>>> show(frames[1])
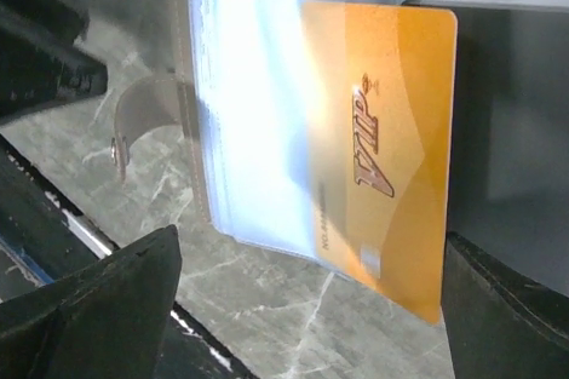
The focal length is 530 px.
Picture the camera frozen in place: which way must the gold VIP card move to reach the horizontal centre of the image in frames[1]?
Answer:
left
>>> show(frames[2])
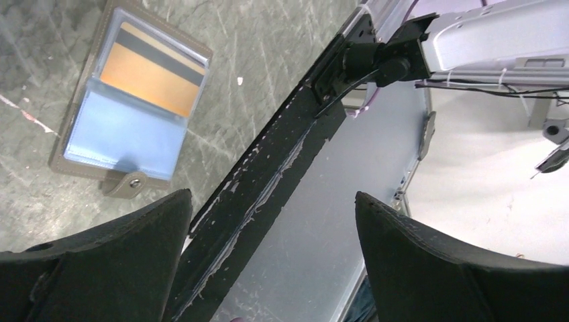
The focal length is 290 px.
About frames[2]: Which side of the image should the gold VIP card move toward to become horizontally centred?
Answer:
right
